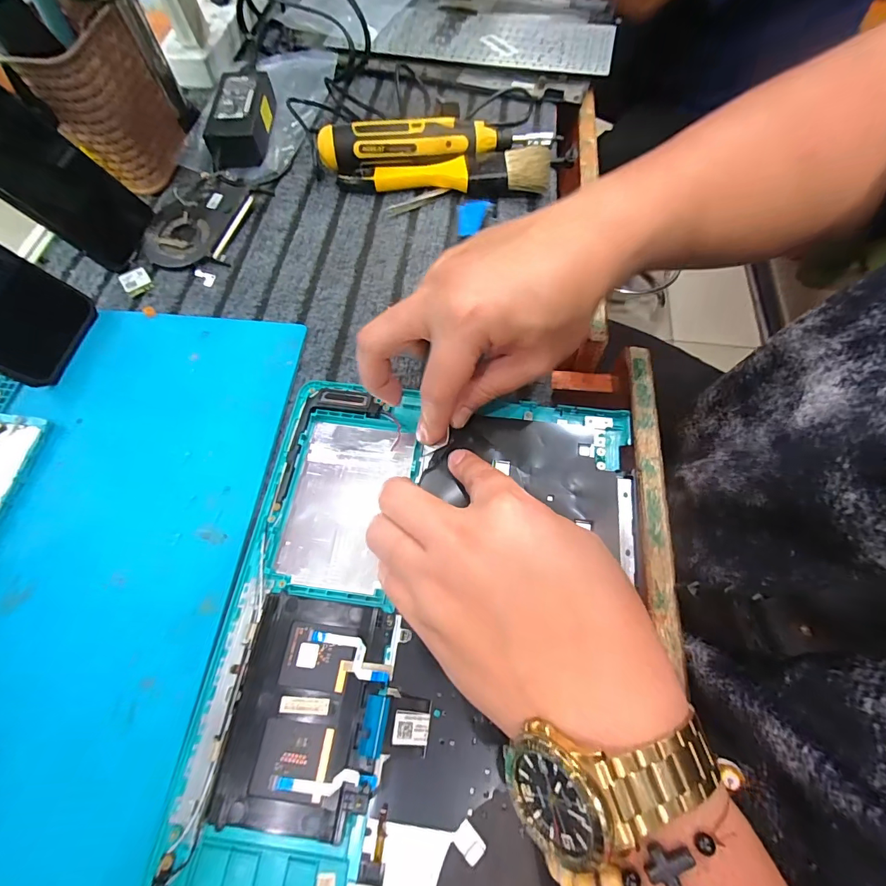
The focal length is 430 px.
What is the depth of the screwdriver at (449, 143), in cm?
39.0
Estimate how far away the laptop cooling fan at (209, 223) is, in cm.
37.4
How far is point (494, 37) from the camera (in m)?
0.485
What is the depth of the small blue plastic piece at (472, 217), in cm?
29.0
